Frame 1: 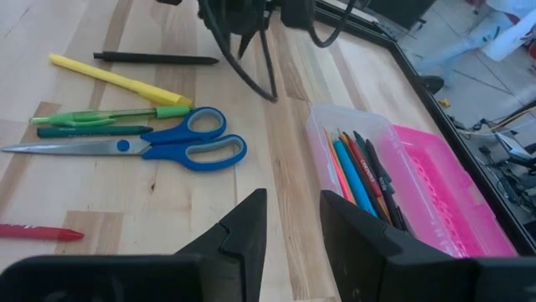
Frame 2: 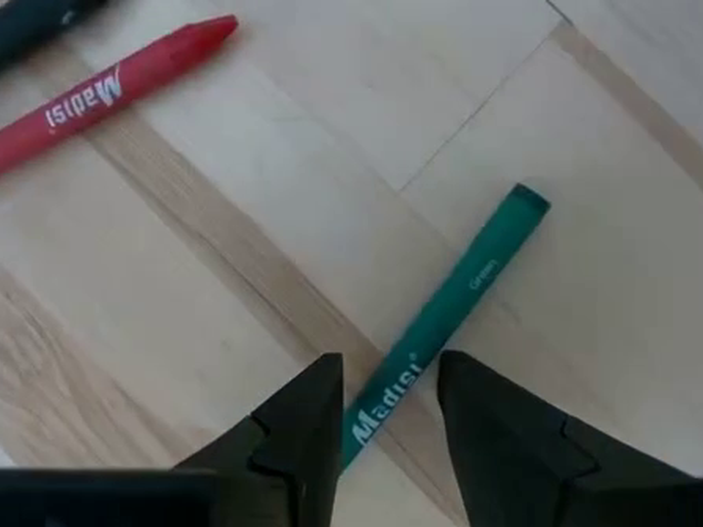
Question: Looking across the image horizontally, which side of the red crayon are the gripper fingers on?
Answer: right

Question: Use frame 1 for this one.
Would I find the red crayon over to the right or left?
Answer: left

